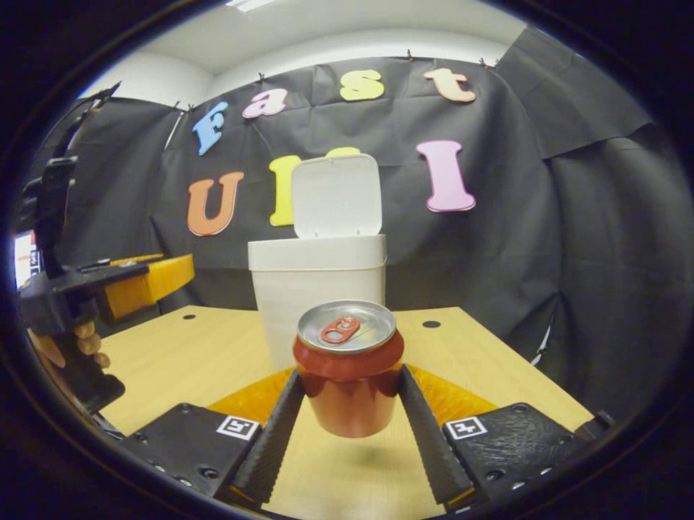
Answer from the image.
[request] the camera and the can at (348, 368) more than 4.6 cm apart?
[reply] yes
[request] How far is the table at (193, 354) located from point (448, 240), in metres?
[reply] 0.838
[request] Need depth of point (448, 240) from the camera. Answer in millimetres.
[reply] 694
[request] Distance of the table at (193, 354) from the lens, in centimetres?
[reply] 44.7
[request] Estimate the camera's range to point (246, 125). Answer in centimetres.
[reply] 81.4
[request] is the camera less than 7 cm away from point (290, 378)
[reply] no
